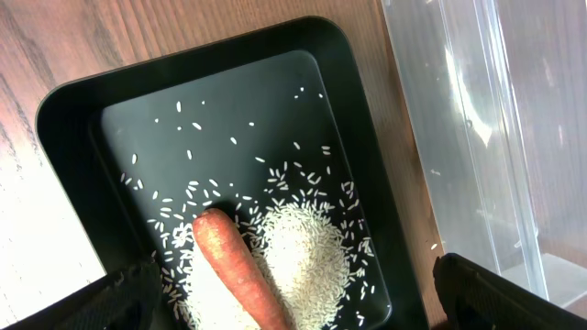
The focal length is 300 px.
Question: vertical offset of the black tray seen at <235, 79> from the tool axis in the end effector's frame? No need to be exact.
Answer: up by 3 centimeters

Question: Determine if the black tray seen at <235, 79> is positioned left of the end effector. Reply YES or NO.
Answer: YES

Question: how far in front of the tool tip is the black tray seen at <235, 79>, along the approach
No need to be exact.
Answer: about 15 centimeters

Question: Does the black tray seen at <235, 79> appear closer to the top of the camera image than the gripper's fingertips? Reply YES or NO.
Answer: YES

